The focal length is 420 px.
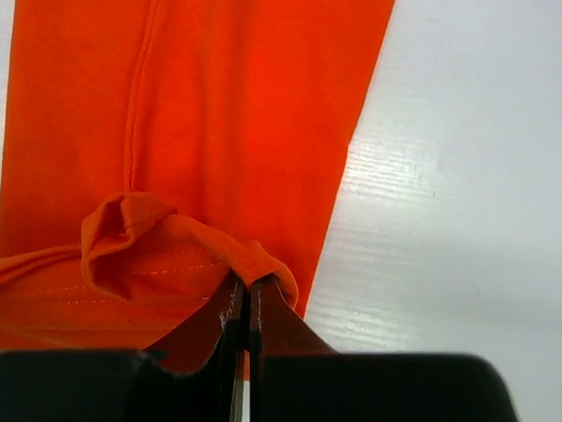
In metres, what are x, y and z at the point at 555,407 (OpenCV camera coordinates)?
(0.168, 0.121, 0.257)

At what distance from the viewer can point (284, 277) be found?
15.3cm

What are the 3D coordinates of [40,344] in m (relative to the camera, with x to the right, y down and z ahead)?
(-0.111, 0.061, 0.187)

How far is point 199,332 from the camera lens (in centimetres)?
8.7

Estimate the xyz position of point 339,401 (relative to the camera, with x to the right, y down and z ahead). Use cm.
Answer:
(0.4, 1.4, 3.1)

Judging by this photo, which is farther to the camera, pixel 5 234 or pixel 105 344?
pixel 5 234

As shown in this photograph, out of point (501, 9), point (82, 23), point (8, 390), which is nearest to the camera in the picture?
point (8, 390)

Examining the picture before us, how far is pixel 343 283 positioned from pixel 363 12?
0.15 meters

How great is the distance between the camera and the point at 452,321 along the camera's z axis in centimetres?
24.8

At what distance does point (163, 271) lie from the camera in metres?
0.17

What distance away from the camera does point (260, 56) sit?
22.5cm

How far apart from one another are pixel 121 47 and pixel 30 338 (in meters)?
0.15

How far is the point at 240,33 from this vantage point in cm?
22.2

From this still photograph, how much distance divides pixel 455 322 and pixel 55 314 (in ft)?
0.71

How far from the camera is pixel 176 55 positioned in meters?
0.22

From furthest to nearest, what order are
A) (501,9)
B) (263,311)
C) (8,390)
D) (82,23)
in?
(501,9) → (82,23) → (263,311) → (8,390)

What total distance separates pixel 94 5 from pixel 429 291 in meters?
0.24

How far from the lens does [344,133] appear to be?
9.13 inches

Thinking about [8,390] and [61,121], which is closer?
[8,390]

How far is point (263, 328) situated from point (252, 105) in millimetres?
158

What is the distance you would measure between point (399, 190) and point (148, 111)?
0.14m

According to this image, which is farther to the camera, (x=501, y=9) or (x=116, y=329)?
(x=501, y=9)

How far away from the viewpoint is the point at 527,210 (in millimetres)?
249
